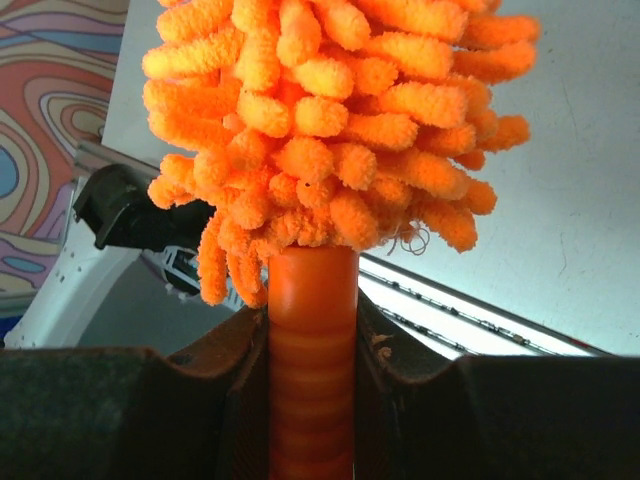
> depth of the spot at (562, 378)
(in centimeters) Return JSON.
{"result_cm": 3.3}
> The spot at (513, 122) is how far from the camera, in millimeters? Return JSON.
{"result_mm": 104}
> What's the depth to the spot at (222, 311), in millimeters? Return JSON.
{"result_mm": 514}
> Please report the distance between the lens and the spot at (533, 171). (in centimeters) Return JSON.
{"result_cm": 33.8}
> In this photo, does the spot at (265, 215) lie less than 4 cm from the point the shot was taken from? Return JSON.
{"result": false}
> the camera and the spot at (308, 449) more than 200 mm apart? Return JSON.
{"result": false}
